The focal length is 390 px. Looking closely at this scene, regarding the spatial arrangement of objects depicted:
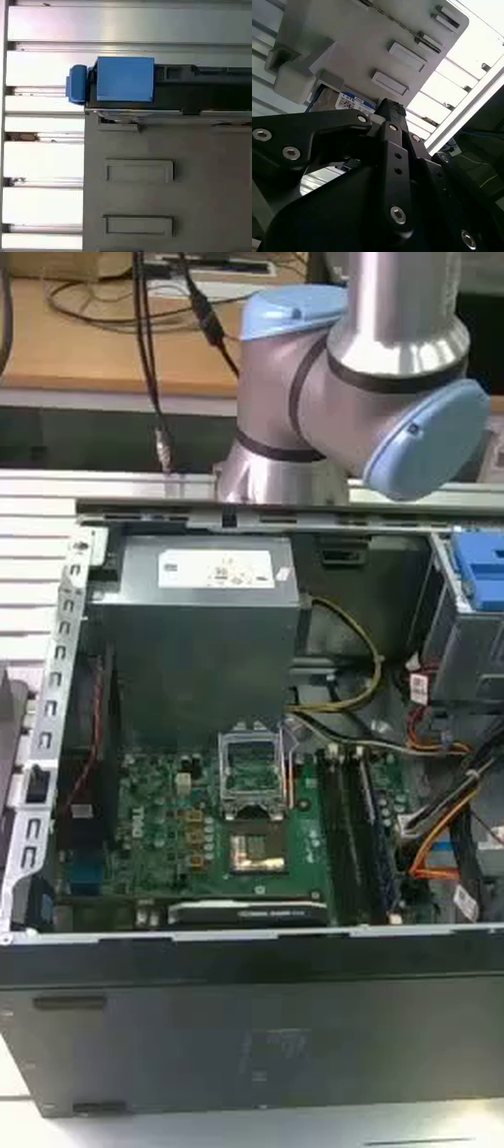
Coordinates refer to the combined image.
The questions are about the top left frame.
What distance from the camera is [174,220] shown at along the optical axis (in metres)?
0.33

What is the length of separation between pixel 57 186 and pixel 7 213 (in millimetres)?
49

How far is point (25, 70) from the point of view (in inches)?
13.78

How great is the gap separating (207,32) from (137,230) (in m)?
0.18

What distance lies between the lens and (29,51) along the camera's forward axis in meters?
0.35

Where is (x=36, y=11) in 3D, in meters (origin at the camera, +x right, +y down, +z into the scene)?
(-0.079, -0.102, 0.351)

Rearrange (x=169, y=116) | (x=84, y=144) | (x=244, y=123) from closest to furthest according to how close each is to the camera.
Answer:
1. (x=169, y=116)
2. (x=244, y=123)
3. (x=84, y=144)

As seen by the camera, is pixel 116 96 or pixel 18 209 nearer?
pixel 116 96

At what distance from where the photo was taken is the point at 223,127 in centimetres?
32.0

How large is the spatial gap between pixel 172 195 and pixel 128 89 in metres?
0.17

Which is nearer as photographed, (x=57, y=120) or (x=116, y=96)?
(x=116, y=96)

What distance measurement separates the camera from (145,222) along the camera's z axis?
0.32m

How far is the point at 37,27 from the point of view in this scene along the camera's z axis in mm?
350

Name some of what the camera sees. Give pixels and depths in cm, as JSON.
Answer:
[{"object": "disk", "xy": [222, 87], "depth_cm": 18.0}, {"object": "grey fixture", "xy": [212, 178], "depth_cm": 32.3}]

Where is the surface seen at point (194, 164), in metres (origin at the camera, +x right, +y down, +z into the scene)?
(0.058, 0.033, 0.324)

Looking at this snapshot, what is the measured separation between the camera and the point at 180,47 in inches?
13.32

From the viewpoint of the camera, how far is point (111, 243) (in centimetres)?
32.8

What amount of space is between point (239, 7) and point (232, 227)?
7.56 inches
